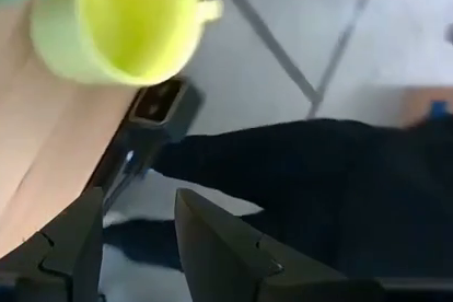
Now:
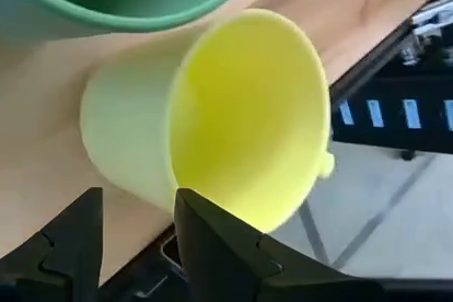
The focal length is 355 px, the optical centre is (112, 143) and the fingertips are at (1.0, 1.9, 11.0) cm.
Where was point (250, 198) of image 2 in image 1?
[169, 51]
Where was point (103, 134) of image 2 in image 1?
[56, 50]
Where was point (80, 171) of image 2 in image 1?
[54, 84]
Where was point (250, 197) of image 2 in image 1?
[169, 50]
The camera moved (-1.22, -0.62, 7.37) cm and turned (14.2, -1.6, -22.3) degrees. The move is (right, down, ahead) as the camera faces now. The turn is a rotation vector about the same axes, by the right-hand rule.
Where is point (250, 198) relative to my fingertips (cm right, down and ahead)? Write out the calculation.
Match in image 1: (169, 51)
Lens distortion: small
With the camera's turn undone = (169, 51) rotated by (-14.2, 1.6, 22.3) degrees = (191, 168)
Disparity in x = 191 − 250 = -59 px
Pixels from centre = 191 − 112 = 79 px
Depth = (focal length × move right − pixels from centre × move ahead) ÷ disparity = (355 × (-1.22) − 79 × 7.37) ÷ (-59) = (-433.1 − 582.23) ÷ (-59) = -1015.33 ÷ (-59) = 17.2 cm
Right of the camera = (x − centre x) × depth ÷ focal length = (250 − 112) × 17.2 ÷ 355 = 6.7 cm
Down from the camera = (y − centre y) × depth ÷ focal length = (198 − 143) × 17.2 ÷ 355 = 2.7 cm
From the fingertips = (right, down, depth) − fingertips = (6.7, 2.7, 17.2) − (1.0, 1.9, 11.0) = (5.7, 0.8, 6.2) cm
If I closed now, would that point be between the fingertips? no
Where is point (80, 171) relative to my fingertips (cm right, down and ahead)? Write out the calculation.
Match in image 1: (54, 84)
Lens distortion: small
With the camera's turn undone = (54, 84) rotated by (-14.2, 1.6, 22.3) degrees = (74, 155)
Disparity in y = 155 − 171 = -16 px
Pixels from centre = 155 − 143 = 12 px
Depth = (focal length × move down − pixels from centre × move ahead) ÷ disparity = (355 × (-0.62) − 12 × 7.37) ÷ (-16) = (-220.1 − 88.44) ÷ (-16) = -308.54 ÷ (-16) = 19.3 cm
Right of the camera = (x − centre x) × depth ÷ focal length = (80 − 112) × 19.3 ÷ 355 = -1.7 cm
Down from the camera = (y − centre y) × depth ÷ focal length = (171 − 143) × 19.3 ÷ 355 = 1.5 cm
From the fingertips = (right, down, depth) − fingertips = (-1.7, 1.5, 19.3) − (1.0, 1.9, 11.0) = (-2.7, -0.4, 8.3) cm
If I closed now, would that point be between the fingertips? no
